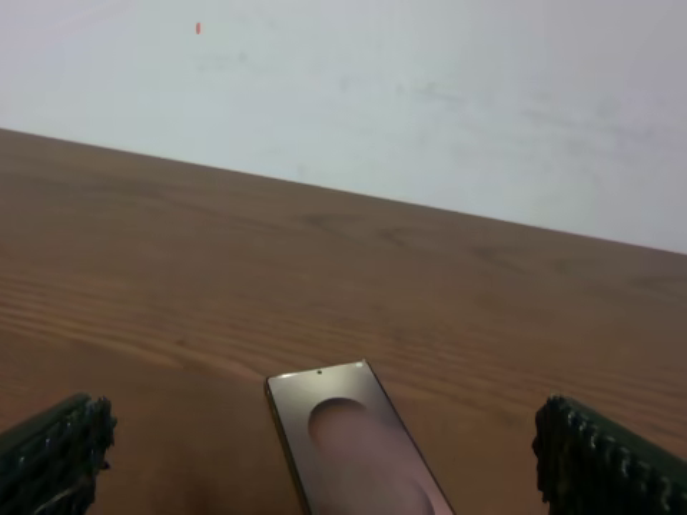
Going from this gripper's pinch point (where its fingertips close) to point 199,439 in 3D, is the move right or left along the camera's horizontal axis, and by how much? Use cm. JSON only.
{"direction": "left", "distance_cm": 8.0}

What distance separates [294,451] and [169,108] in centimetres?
46.5

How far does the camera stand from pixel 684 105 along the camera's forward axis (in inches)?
22.10

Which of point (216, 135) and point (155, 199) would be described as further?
point (216, 135)

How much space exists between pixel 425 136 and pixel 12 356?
0.483m

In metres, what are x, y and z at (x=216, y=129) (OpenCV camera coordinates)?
(-0.161, -0.163, 0.583)

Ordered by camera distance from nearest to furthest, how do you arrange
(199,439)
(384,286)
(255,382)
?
1. (199,439)
2. (255,382)
3. (384,286)

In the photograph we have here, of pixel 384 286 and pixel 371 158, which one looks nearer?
pixel 384 286

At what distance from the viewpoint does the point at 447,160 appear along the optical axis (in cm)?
59.9

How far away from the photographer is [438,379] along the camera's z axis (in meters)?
0.351

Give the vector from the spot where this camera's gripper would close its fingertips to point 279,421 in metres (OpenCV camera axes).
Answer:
(-0.035, 0.067, 0.190)

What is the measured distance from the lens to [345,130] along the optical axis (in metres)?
0.582

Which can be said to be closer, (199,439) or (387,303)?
(199,439)

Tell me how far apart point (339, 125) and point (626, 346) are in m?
0.389

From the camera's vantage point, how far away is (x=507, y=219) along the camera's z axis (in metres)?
0.637

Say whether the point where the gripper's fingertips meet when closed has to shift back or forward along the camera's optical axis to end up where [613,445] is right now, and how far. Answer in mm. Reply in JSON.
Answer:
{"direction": "back", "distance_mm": 17}

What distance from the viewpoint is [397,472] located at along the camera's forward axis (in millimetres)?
275

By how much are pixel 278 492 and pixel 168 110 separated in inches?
19.11

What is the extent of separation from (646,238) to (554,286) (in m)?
0.241

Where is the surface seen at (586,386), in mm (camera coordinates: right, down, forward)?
(193, 103, 376)

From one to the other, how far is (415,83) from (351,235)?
200 mm

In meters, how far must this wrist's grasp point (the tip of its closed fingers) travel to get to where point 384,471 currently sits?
0.203

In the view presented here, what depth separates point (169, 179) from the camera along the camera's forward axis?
553 mm

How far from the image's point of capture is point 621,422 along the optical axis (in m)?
0.349

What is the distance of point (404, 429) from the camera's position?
0.989ft

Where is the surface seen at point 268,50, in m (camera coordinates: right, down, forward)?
(-0.088, -0.241, 0.538)

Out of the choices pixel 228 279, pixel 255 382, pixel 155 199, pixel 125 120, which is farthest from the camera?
pixel 125 120
